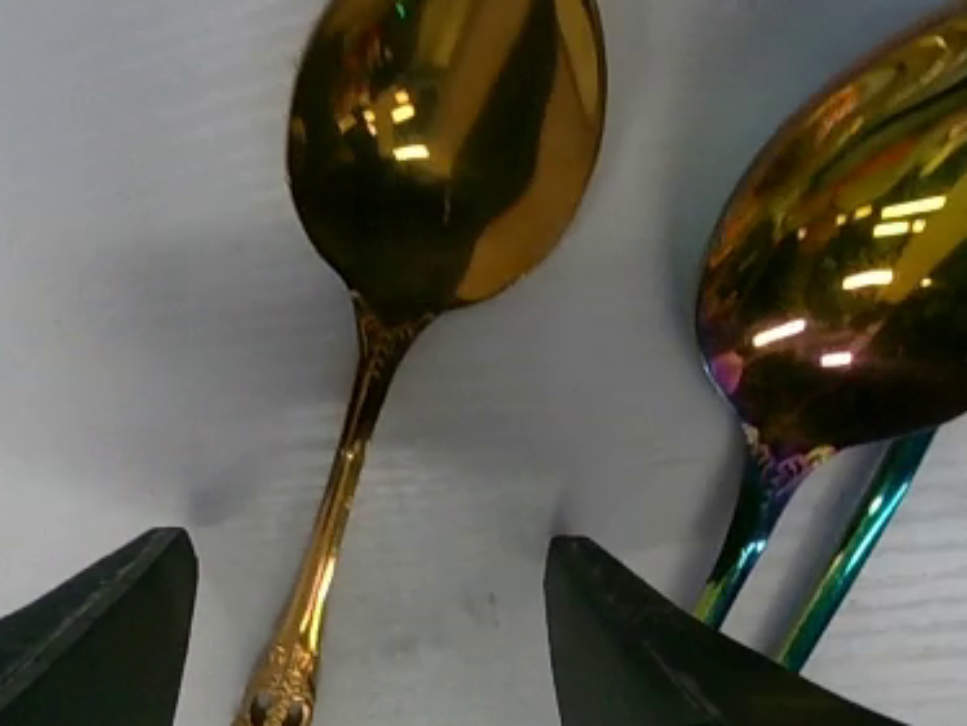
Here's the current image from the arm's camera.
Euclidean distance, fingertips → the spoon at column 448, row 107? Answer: 68 millimetres
